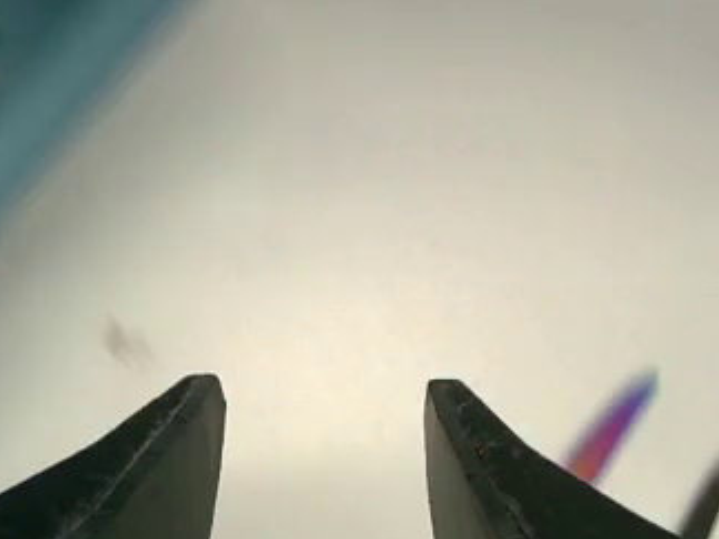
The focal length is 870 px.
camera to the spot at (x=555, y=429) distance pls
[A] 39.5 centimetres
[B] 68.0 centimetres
[A] 39.5 centimetres
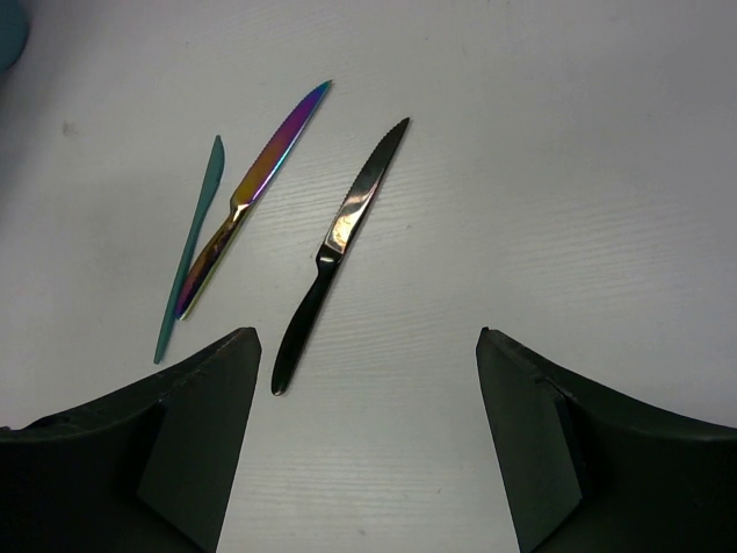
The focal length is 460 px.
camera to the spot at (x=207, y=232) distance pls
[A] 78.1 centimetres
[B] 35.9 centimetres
[B] 35.9 centimetres
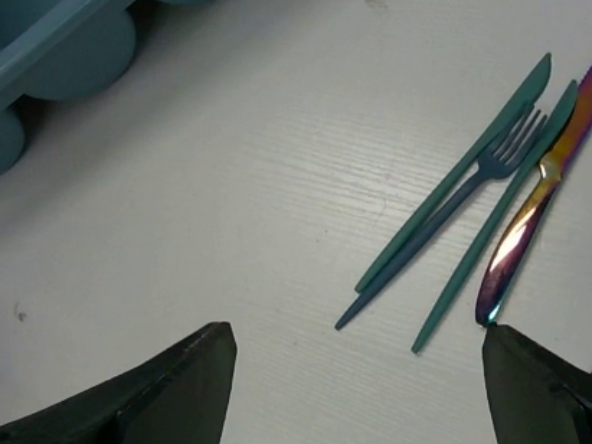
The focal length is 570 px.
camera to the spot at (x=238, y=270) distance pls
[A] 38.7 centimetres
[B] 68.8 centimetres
[A] 38.7 centimetres
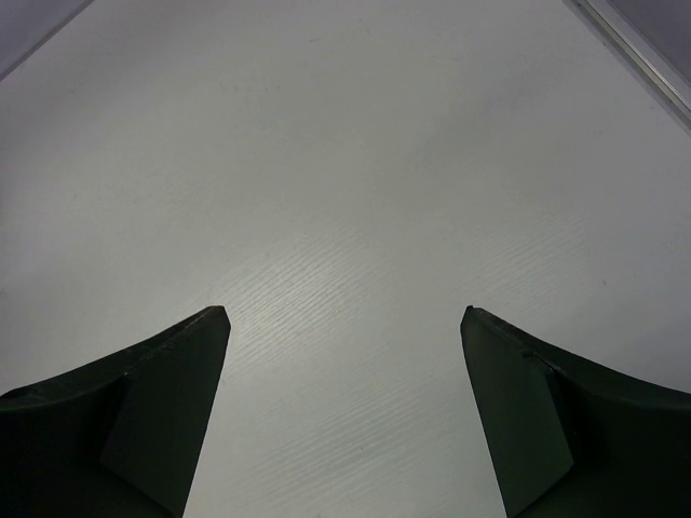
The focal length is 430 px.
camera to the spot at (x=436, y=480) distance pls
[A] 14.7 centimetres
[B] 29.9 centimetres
[B] 29.9 centimetres
